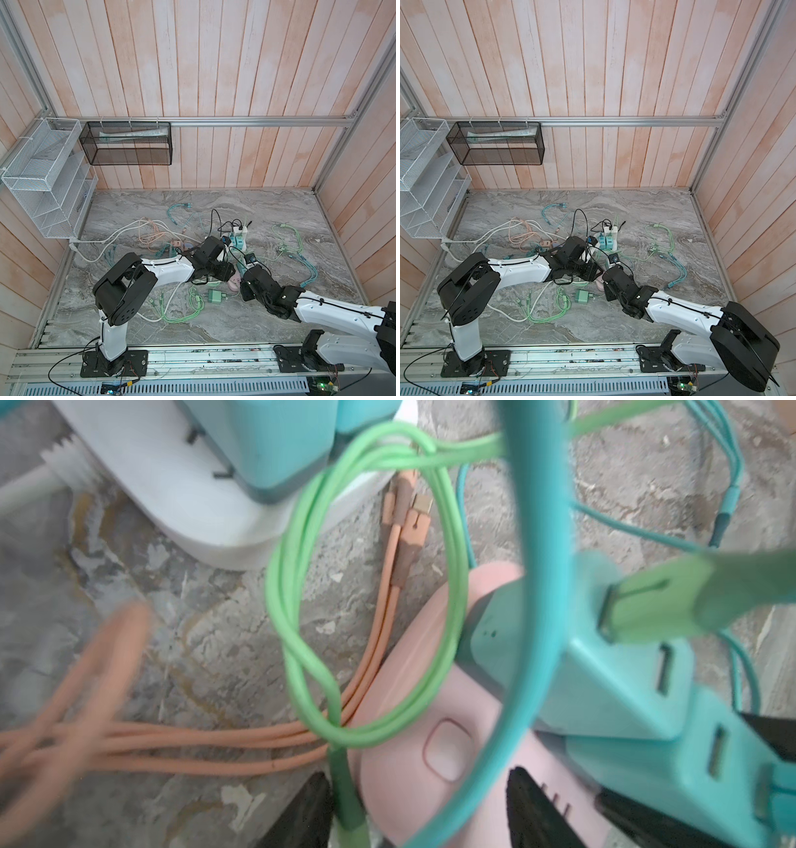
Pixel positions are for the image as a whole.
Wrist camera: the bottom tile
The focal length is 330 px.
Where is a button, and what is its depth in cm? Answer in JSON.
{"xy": [448, 751], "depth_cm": 10.4}
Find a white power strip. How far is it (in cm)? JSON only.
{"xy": [161, 466], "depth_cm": 8.8}
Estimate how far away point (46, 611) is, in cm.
9.7
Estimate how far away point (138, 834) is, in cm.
9.7
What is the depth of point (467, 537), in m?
0.158
